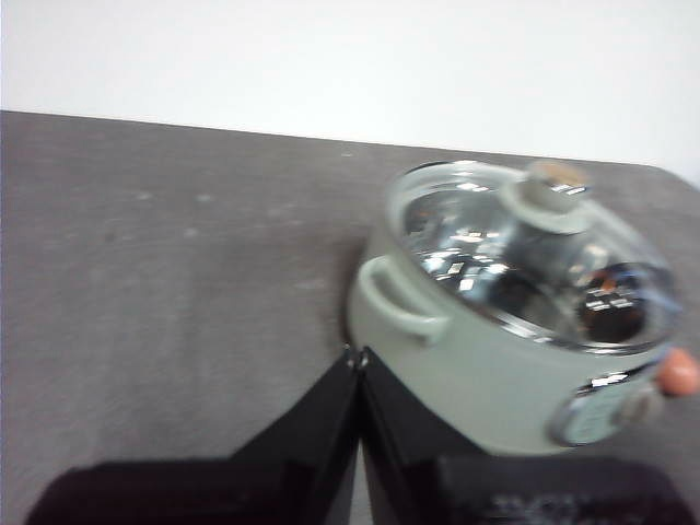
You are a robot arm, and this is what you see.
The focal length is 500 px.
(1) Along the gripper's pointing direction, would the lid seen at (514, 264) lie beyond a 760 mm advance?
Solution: nope
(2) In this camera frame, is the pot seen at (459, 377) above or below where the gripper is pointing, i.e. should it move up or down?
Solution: down
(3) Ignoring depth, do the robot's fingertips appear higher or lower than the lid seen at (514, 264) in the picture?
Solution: lower
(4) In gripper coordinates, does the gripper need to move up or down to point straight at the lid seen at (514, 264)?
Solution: down
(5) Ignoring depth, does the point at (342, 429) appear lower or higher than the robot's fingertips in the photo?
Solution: lower
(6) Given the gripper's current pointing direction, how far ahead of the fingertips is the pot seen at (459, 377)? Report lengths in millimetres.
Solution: 171 mm
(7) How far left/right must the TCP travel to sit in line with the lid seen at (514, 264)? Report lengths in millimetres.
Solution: right 158 mm
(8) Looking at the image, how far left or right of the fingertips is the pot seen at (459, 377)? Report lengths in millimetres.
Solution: right 68 mm
